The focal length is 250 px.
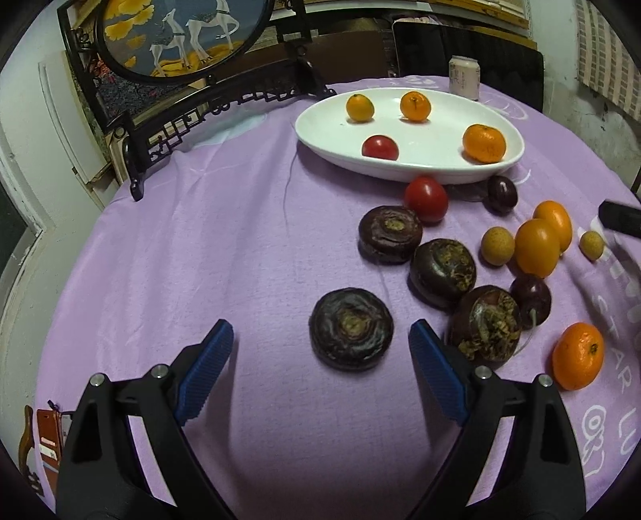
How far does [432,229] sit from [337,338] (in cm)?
10.4

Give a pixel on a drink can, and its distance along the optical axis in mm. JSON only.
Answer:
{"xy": [464, 76], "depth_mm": 312}

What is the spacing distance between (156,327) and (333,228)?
5.89 inches

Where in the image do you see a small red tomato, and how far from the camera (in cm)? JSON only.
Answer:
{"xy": [379, 147], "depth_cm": 18.2}

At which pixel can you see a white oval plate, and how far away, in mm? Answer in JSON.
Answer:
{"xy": [320, 124], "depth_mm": 270}

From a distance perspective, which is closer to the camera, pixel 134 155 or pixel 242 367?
pixel 242 367

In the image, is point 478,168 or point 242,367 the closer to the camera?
point 242,367

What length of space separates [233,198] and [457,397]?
0.755ft

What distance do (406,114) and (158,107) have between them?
48.54 inches

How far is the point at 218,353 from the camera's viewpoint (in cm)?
9.7

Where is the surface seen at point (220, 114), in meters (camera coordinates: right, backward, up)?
(-0.186, -0.379, 0.260)

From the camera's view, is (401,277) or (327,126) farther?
(327,126)

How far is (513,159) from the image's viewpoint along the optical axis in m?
0.144

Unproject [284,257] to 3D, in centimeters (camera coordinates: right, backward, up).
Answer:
(-2.4, -16.4, -0.2)

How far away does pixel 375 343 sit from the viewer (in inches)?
4.03

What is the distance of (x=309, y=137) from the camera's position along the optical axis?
229 millimetres

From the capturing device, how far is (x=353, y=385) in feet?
0.347

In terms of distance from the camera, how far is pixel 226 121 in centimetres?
42.0

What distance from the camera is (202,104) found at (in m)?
0.330

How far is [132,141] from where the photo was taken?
0.946 ft

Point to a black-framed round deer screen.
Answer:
(176, 36)
